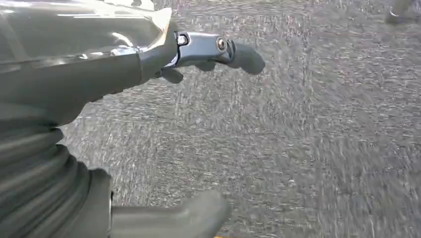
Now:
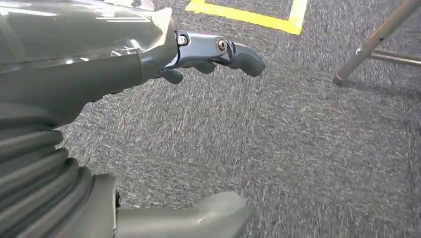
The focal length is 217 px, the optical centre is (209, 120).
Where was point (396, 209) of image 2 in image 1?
out of view
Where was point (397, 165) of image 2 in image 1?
out of view
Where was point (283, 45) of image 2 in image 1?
out of view
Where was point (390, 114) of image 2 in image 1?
out of view
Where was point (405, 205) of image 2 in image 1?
out of view
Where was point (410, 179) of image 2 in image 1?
out of view
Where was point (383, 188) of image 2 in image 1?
out of view
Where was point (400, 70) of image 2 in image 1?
out of view
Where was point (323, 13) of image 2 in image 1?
out of view
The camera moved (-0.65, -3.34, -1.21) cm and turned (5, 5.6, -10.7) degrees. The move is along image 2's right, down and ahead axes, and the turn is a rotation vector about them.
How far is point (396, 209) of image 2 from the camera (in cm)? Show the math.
In image 1: out of view, so can't triangulate
Depth ≈ 57.3 cm
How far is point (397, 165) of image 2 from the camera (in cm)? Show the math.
In image 1: out of view, so can't triangulate
Depth ≈ 61.1 cm
